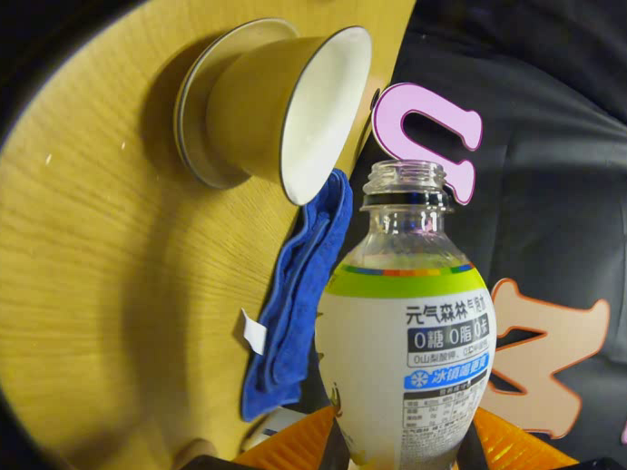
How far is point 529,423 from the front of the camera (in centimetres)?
36.0

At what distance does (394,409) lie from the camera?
7.0cm

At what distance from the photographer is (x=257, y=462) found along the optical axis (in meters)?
0.074

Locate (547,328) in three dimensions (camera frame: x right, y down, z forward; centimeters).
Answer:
(46.1, 20.9, 41.2)

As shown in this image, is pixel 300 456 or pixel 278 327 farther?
pixel 278 327

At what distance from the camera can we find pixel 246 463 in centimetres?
7.3

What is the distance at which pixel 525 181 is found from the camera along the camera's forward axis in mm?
596

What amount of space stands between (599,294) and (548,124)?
587 mm

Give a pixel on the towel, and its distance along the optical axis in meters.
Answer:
(295, 305), 0.372 meters

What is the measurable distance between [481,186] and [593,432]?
809mm

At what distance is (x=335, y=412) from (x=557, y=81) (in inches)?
41.46

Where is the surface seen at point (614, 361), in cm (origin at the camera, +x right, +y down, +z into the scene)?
(69.8, 33.2, 34.1)

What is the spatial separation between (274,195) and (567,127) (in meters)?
0.891

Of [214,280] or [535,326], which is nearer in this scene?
[214,280]

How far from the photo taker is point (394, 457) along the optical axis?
74 mm

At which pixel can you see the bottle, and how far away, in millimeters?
(406, 350), 68 millimeters

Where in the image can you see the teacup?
(290, 114)

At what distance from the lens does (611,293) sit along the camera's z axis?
40.5cm

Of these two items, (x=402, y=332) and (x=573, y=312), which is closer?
(x=402, y=332)

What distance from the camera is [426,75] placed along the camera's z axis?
2.222ft
